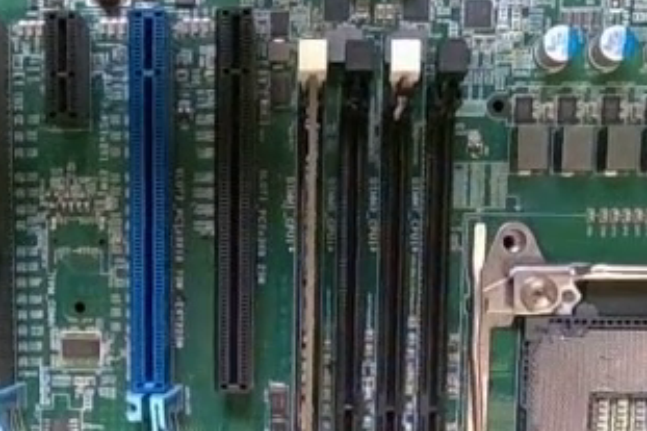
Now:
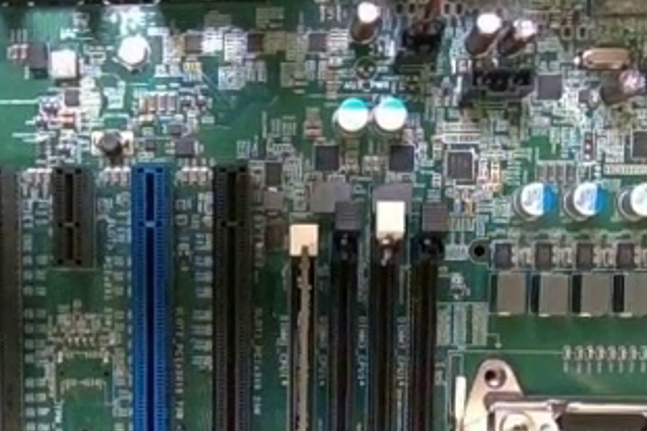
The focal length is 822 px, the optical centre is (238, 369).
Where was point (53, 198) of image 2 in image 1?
[45, 52]
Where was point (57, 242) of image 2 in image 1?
[49, 97]
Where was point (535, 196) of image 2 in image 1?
[559, 40]
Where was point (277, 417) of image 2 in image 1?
[283, 286]
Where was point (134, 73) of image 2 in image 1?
out of view
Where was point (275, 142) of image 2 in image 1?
out of view
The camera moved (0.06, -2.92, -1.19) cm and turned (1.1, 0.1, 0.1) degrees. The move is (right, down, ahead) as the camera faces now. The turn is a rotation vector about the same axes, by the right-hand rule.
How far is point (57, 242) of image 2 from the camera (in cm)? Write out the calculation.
Match in image 1: (49, 97)
Lens distortion: small
Corrected for the turn = (49, 97) rotated by (-1.1, -0.1, -0.1) degrees = (48, 115)
Shift in y = 115 - 242 = -127 px
Pixels from centre = 115 - 369 = -254 px
Depth = (focal length × move down - pixels from centre × move ahead) / shift = (822 × (-2.92) - (-254) × (-1.19)) / (-127) = (-2400.24 - 302.26) / (-127) = -2702.5 / (-127) = 21.3 cm
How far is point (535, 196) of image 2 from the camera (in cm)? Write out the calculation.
Match in image 1: (559, 40)
Lens distortion: small
Corrected for the turn = (559, 40) rotated by (-1.1, -0.1, -0.1) degrees = (554, 58)
Shift in y = 58 - 196 = -138 px
Pixels from centre = 58 - 369 = -311 px
Depth = (focal length × move down - pixels from centre × move ahead) / shift = (822 × (-2.92) - (-311) × (-1.19)) / (-138) = (-2400.24 - 370.09) / (-138) = -2770.33 / (-138) = 20.1 cm
